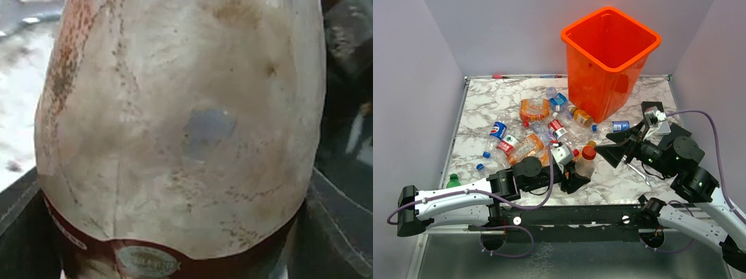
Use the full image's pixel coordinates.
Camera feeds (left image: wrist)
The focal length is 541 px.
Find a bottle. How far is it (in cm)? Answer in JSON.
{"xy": [186, 106], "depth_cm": 8.2}
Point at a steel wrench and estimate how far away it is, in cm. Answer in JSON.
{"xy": [13, 15], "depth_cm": 45.5}
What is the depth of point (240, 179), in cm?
9.2
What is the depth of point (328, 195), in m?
0.111
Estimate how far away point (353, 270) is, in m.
0.074
